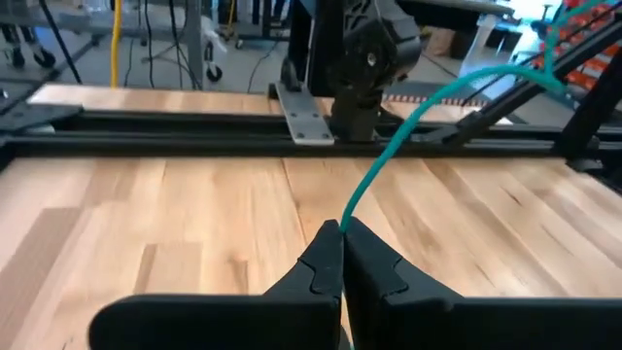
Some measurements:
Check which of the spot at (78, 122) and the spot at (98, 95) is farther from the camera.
the spot at (98, 95)
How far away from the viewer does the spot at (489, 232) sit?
0.326 metres
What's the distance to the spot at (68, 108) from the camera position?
0.354 metres
